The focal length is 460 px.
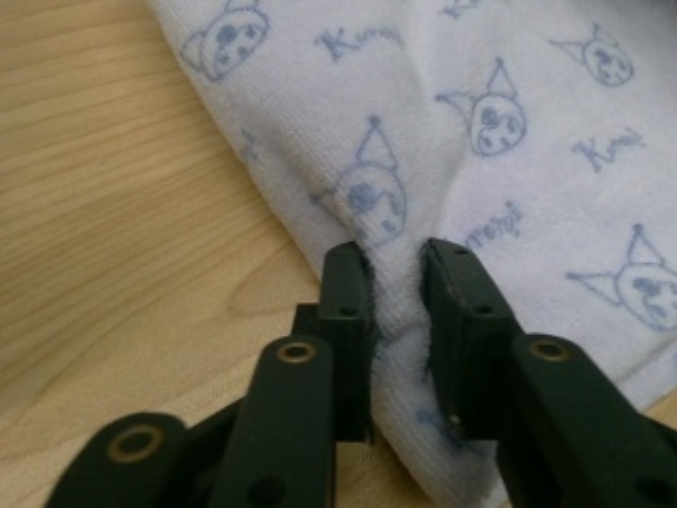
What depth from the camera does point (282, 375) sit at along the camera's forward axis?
6.5 centimetres

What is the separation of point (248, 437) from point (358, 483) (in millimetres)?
51

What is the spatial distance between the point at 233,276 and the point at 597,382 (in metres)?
0.09

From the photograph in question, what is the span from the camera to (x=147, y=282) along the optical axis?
116 mm

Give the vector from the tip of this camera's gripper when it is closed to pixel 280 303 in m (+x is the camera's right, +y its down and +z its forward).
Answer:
(-0.027, 0.005, 0.003)

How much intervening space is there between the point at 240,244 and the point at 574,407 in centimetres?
9.0

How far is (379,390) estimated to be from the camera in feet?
0.29

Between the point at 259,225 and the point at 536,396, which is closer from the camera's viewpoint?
the point at 536,396

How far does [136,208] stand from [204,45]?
0.05 m

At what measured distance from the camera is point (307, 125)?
99 millimetres

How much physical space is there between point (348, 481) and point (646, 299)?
0.08 metres

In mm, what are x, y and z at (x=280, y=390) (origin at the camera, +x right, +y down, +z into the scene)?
(-8, 18, 62)

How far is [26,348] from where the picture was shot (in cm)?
10.6

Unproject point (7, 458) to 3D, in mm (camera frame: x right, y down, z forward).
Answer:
(-68, 42, 95)

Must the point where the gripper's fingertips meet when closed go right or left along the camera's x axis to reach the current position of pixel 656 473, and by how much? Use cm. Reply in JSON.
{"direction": "right", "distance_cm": 2.0}

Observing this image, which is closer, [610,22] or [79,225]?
[79,225]

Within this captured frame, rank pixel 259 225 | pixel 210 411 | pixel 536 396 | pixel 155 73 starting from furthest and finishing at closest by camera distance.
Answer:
pixel 155 73, pixel 259 225, pixel 210 411, pixel 536 396

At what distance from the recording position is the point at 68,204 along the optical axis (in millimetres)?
125

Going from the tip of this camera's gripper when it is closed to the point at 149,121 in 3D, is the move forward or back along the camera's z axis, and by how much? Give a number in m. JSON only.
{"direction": "forward", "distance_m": 0.027}

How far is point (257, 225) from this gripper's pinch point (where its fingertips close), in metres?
0.04

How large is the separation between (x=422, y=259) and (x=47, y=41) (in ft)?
0.48

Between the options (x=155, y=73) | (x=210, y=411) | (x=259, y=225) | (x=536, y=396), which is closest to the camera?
(x=536, y=396)

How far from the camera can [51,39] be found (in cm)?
15.3

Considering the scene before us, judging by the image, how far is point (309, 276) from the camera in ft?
0.38

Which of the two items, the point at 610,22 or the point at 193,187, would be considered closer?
the point at 193,187

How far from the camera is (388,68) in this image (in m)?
0.11

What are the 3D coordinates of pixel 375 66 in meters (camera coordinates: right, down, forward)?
(0.008, -0.043, 0.105)
